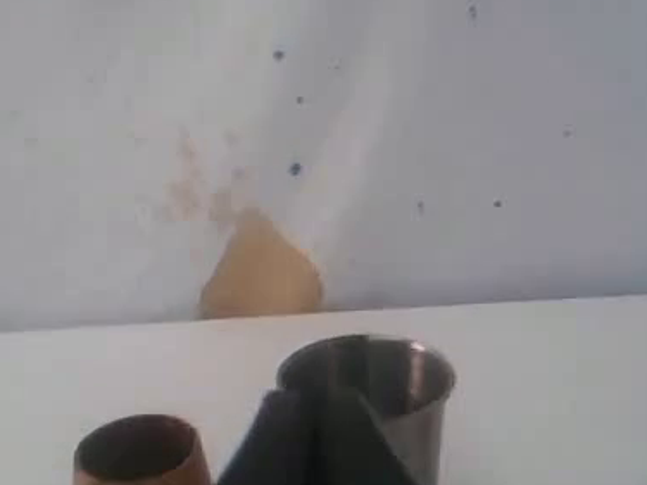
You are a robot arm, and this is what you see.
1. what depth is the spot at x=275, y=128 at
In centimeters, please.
Roughly 71.7 cm.
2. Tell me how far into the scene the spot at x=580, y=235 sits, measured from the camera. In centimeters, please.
Roughly 78.6 cm.
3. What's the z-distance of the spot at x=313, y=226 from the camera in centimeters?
Roughly 75.3 cm.
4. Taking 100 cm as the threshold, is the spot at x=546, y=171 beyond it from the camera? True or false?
False.
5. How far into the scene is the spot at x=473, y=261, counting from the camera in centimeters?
Roughly 78.4 cm.
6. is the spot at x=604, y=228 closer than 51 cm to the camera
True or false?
False.
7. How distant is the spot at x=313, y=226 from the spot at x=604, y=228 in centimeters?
Roughly 26.7 cm.
